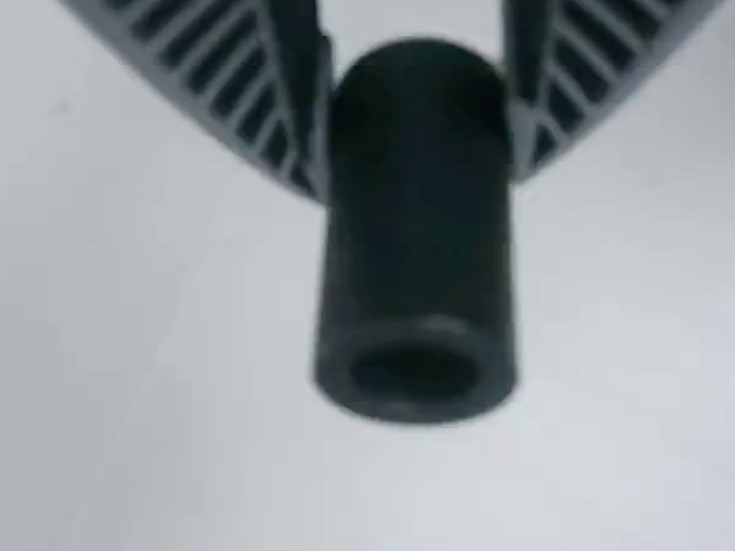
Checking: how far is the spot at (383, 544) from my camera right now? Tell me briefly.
Looks like 29.6 cm.
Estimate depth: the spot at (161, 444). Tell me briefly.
Roughly 28.4 cm from the viewpoint.
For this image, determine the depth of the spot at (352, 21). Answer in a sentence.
It's 30.1 cm away.
